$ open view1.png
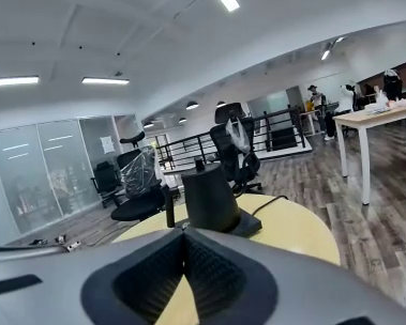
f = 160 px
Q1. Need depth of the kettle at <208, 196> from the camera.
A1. approx. 0.37 meters

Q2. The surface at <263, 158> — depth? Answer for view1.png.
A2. approx. 3.86 meters

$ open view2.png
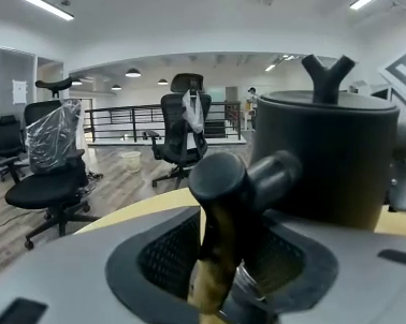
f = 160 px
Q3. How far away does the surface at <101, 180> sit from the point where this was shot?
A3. approx. 2.07 meters

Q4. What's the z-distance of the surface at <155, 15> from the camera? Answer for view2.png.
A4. approx. 2.76 meters

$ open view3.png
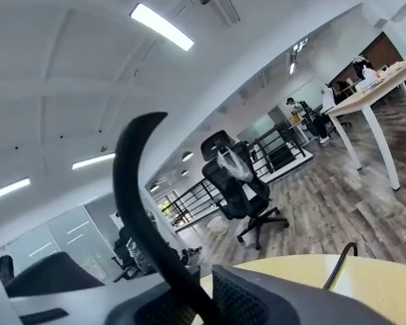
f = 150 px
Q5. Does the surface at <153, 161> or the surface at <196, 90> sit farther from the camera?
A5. the surface at <153, 161>

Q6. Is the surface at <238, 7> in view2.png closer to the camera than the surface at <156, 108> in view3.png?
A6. yes

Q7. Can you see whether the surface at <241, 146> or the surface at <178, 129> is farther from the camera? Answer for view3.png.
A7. the surface at <178, 129>

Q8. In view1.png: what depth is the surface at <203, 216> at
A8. approx. 0.38 meters

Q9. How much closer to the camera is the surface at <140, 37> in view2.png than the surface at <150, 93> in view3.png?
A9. 0.84 meters

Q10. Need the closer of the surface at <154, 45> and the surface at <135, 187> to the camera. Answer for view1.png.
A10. the surface at <135, 187>

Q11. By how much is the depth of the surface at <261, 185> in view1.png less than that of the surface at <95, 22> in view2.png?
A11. 0.38 meters

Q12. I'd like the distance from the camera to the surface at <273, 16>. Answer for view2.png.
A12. approx. 2.55 meters

